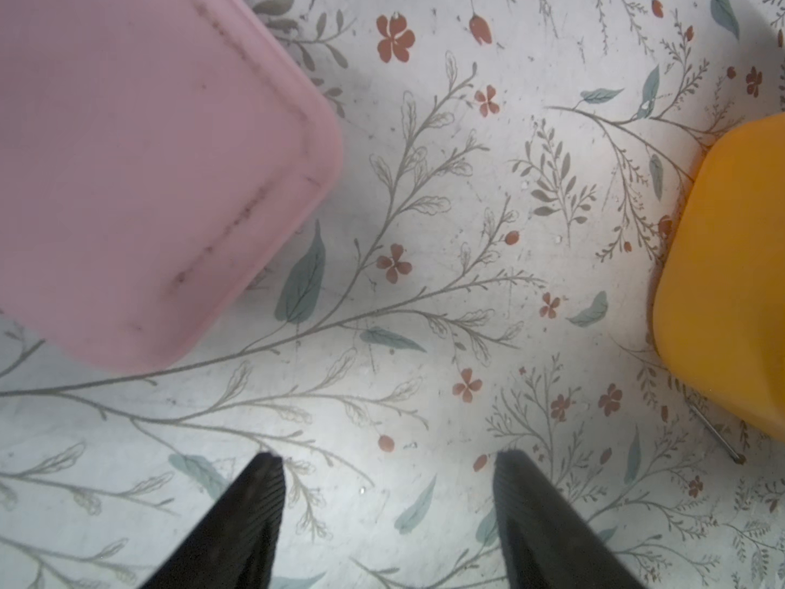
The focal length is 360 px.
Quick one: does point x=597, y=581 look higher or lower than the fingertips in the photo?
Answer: lower
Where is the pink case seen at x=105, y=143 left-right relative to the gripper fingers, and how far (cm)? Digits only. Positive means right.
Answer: -6.4
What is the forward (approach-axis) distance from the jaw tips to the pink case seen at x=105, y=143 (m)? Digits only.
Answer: 0.023
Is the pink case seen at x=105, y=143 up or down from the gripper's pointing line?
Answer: up
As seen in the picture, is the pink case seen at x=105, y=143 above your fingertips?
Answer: yes
